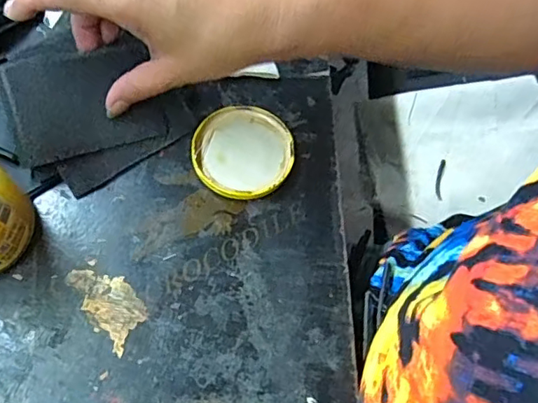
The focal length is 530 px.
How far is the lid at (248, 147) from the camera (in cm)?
38.7
